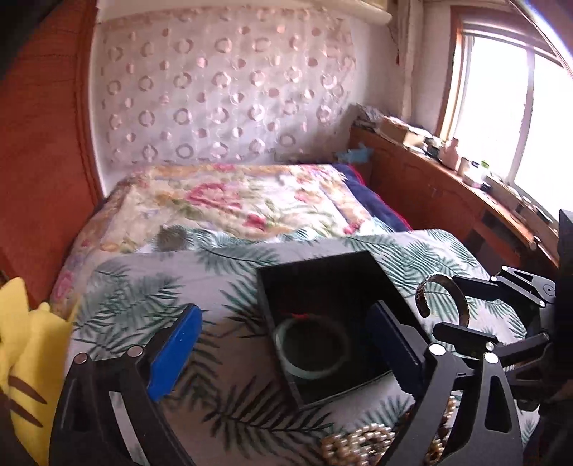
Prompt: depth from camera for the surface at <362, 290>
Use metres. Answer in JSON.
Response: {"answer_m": 0.235}

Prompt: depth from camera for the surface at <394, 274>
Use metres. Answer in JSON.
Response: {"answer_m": 0.287}

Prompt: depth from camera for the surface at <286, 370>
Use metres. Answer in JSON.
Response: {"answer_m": 0.130}

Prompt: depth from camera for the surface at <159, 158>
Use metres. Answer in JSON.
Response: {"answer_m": 1.617}

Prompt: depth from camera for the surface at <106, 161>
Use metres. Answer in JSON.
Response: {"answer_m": 1.401}

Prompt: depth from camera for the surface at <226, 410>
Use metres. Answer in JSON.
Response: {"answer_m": 0.142}

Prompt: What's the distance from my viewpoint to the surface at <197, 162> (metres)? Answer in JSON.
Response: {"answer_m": 1.771}

